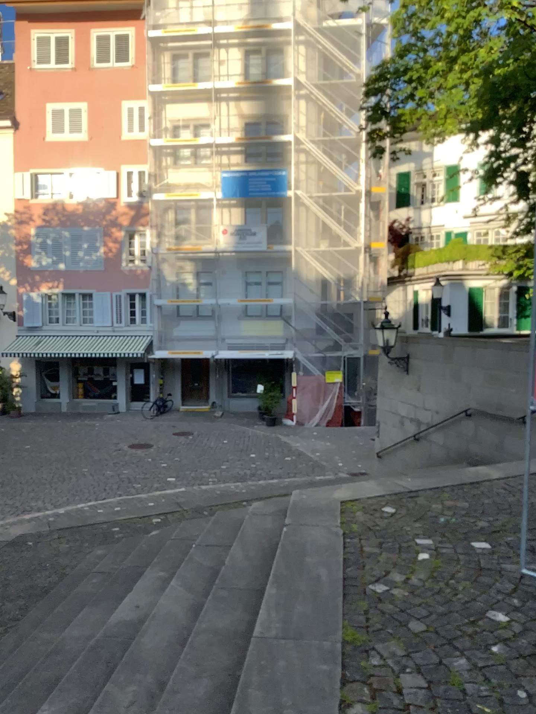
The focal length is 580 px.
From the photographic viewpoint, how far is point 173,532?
4859 millimetres

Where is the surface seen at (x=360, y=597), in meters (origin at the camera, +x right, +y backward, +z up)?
(0.43, -2.70, -1.15)

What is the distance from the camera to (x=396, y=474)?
4863 millimetres

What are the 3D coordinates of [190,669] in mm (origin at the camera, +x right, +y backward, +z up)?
(-311, -2357, -1295)

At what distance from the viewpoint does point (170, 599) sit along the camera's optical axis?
3305mm

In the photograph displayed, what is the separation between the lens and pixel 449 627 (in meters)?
2.47

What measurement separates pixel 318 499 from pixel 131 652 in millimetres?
1827

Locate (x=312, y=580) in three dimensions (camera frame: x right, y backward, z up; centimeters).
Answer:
(22, -283, -112)

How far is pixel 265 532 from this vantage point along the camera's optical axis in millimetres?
3885

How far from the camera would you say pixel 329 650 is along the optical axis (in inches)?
87.4

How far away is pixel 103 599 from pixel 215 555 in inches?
32.5

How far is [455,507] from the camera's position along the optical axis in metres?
3.95

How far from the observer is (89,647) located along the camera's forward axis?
3.12 meters

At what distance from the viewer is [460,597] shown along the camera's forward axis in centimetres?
273
